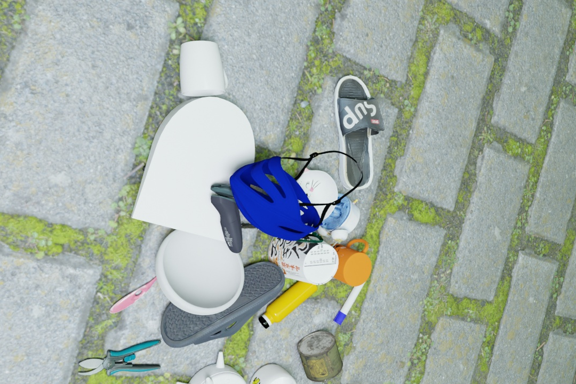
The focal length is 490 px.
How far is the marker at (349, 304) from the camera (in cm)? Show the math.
Edges: (361, 284), (337, 323)
Physical size across the view ≈ 11.3 cm
Size in the image = √((361 − 337)² + (323 − 284)²) = 46 px
Depth = focal length × physical size ÷ size in the image = 490 × 11.3 ÷ 46 = 120.4 cm
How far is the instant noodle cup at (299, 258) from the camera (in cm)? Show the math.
Edges: (268, 258), (338, 263)
Physical size across the view ≈ 15.2 cm
Size in the image = √((338 − 268)² + (263 − 258)²) = 70 px
Depth = focal length × physical size ÷ size in the image = 490 × 15.2 ÷ 70 = 106.4 cm
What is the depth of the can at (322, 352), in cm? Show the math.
Edges: (312, 332), (328, 379)
Physical size across the view ≈ 11.3 cm
Size in the image = √((328 − 312)² + (379 − 332)²) = 50 px
Depth = focal length × physical size ÷ size in the image = 490 × 11.3 ÷ 50 = 110.7 cm
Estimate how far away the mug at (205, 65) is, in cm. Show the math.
Edges: (203, 40), (203, 96)
Physical size across the view ≈ 10.5 cm
Size in the image = 96 − 40 = 56 px
Depth = focal length × physical size ÷ size in the image = 490 × 10.5 ÷ 56 = 91.9 cm
